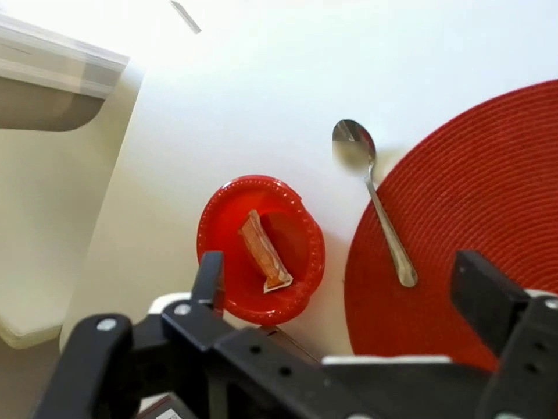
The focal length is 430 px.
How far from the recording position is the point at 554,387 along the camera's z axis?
3.17 inches

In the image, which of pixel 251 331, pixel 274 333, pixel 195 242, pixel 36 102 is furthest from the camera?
pixel 36 102

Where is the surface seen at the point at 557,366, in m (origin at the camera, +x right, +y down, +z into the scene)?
(0.055, 0.031, 0.087)

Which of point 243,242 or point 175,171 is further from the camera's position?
point 175,171

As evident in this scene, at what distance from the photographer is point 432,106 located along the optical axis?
1.249ft

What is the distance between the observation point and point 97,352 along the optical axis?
3.73 inches

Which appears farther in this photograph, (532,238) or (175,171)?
(175,171)

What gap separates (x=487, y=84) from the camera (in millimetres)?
359

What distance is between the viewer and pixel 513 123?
13.79 inches

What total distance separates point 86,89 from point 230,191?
626 mm

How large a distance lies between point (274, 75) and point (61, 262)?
21.39 inches

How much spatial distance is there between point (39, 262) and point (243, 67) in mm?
516

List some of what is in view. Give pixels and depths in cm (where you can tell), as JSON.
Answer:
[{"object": "spoon", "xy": [387, 225], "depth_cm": 39.5}, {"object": "bowl", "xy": [306, 247]}]

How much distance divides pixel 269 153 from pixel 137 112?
21.6 cm

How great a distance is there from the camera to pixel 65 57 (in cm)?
81.8

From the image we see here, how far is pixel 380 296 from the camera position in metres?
0.41

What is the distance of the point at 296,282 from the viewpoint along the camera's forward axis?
1.433 feet

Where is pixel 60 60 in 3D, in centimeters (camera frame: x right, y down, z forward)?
(-42.7, -29.0, 81.6)
